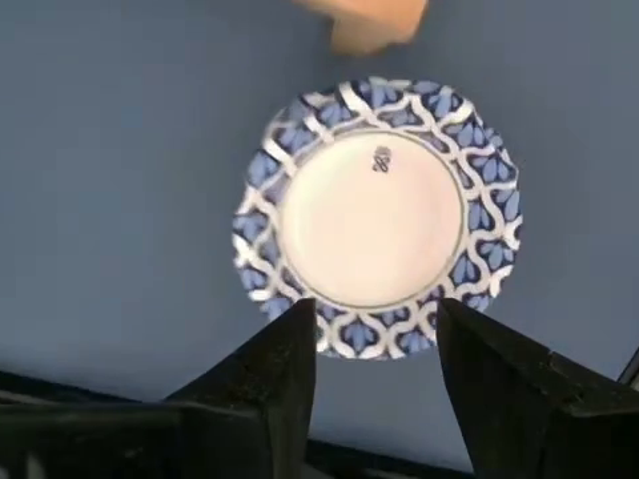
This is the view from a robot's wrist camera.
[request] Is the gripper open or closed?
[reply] It is open.
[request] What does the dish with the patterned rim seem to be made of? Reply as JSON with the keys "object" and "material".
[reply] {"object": "dish", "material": "ceramic"}
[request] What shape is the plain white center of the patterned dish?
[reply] The plain white center is round.
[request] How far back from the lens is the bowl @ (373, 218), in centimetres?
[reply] Estimated at 28.9 cm.
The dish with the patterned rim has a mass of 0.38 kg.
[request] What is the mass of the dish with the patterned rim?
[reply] 0.38 kg
